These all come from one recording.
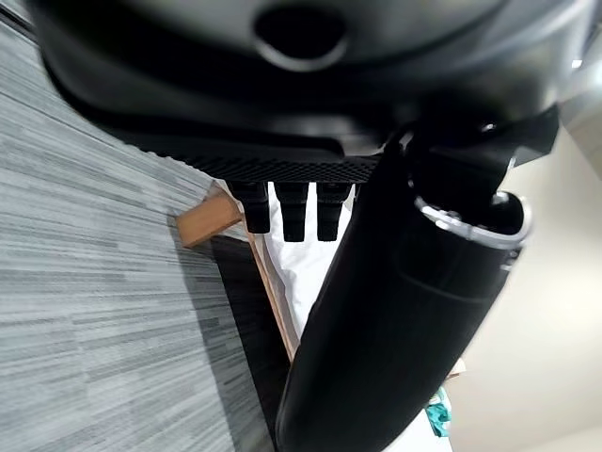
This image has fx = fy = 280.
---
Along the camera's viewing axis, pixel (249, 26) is 44 mm out.
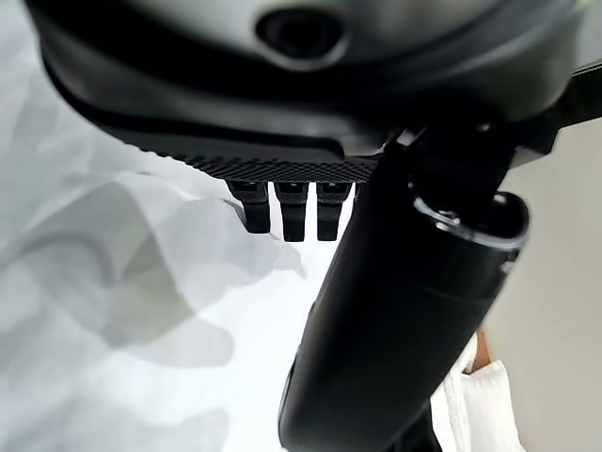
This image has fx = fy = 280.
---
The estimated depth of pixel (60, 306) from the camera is 117 mm.
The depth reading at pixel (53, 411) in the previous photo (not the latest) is 598 mm.
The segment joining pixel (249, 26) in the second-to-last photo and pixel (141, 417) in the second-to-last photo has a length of 982 mm.
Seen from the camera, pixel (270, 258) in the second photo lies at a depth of 183 mm.
